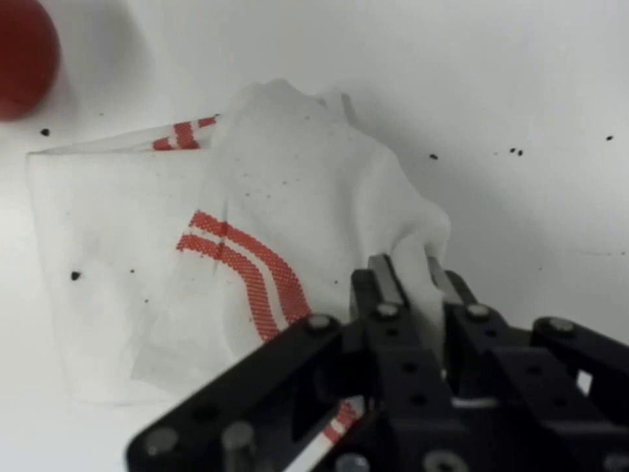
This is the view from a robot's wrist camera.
Query: does the point at (77, 280) exceed 10 centimetres in distance from the camera
True or false?
Result: true
Query: Is it the point at (318, 27) or the point at (86, 368) that's closer to the camera?
Result: point at (318, 27)
Query: How much farther from the viewer is the point at (38, 320) than the point at (303, 35) (centimetres)? Leave out the unit.
Result: 4.9
Query: does the point at (538, 131) sit further than 60 centimetres away from the lens
True or false?
Result: false
Query: Could you check if the point at (114, 322) is closer to the camera than 10 centimetres? True or false?
Result: false
Query: The point at (538, 131) and the point at (318, 27): distance (centimetres)? Leave out the unit.
Result: 12.4
